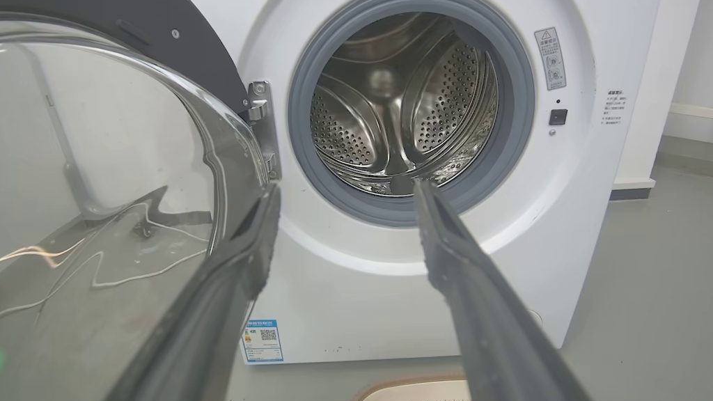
**Question:** What's the front-to-back distance from the spot at [562, 61] to the spot at [686, 180], relative to the camera? (Unit: centimeters)
**Answer:** 85.8 cm.

**Question:** Is the spot at [709, 102] at a shallower depth than the spot at [313, 280]? True or false?
**Answer:** False.

**Question:** Roughly how far is the spot at [562, 61] from the spot at [313, 280] in the actual scene? (Unit: centimeters)
**Answer:** 48.6 cm.

**Question:** What depth does the camera see the spot at [498, 181] at? (Unit: centimeters)
**Answer:** 51.7 cm.

